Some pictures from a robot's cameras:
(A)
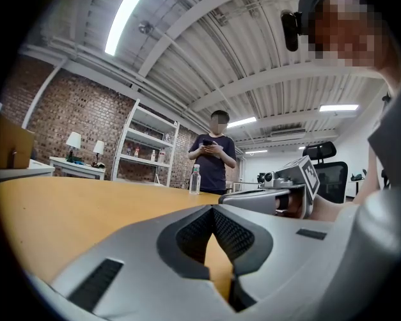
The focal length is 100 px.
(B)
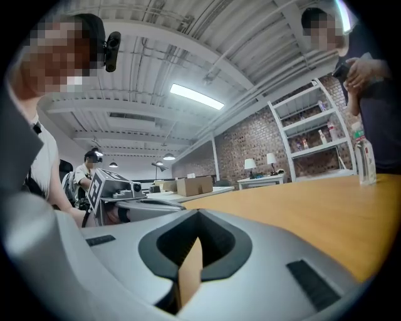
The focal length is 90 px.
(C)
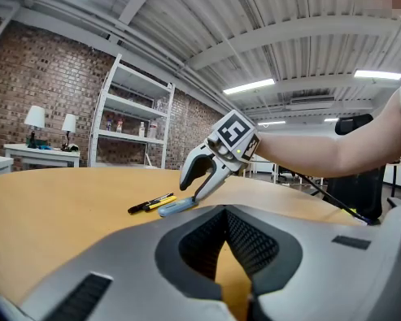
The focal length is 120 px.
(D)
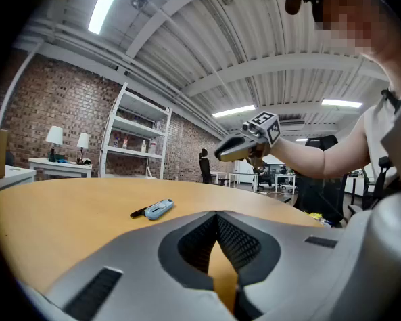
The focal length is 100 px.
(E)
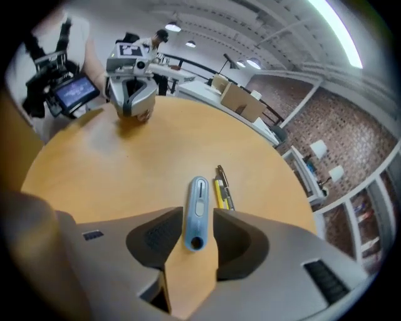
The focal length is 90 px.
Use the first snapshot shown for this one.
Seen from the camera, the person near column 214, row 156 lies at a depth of 0.97m.
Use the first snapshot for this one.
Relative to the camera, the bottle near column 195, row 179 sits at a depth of 0.65m.
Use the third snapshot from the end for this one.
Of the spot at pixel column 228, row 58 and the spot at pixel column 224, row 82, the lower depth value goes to the spot at pixel column 228, row 58.
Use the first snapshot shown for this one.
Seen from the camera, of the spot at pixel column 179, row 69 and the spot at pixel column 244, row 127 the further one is the spot at pixel column 244, row 127.
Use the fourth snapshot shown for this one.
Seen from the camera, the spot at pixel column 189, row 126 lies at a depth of 3.11m.
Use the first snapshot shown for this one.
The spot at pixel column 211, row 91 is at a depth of 2.10m.
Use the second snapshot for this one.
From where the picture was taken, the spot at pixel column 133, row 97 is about 1.74m away.
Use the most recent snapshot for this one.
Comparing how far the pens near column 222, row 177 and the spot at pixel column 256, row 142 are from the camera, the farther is the spot at pixel column 256, row 142.
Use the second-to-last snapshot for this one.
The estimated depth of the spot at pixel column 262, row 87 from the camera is 1.97m.
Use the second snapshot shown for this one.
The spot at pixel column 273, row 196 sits 0.37m from the camera.
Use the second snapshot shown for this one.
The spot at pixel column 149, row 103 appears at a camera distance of 2.05m.
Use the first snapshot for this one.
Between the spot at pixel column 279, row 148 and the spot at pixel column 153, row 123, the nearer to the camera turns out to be the spot at pixel column 153, row 123.
